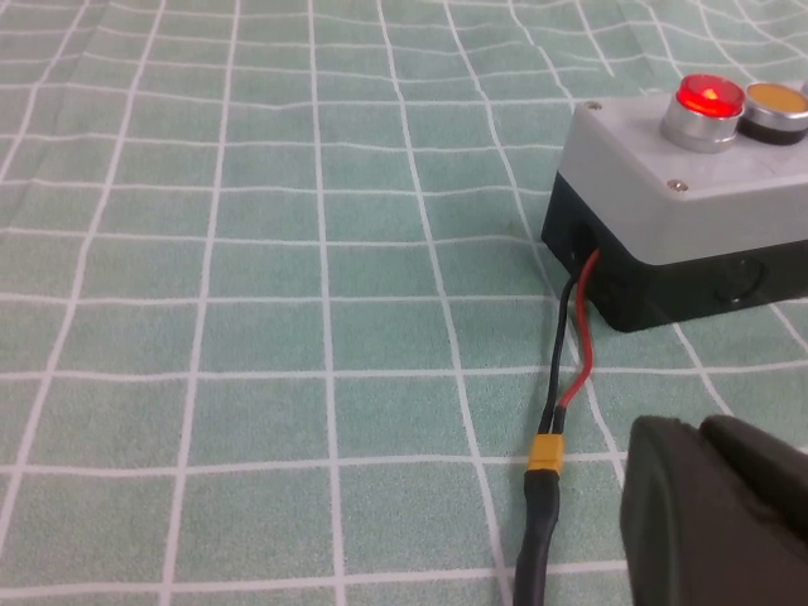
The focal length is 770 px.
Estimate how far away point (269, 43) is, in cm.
52.2
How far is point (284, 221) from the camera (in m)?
0.373
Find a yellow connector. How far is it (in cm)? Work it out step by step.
Pixel: (548, 445)
Opposite edges: (531, 450), (562, 454)
Size in the image = √((562 - 531)² + (454 - 450)²) = 31 px
True size ≈ 1.1 cm
Depth = focal length · true size / size in the image = 770 · 1.1 / 31 = 27.3 cm
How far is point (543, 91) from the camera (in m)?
0.487
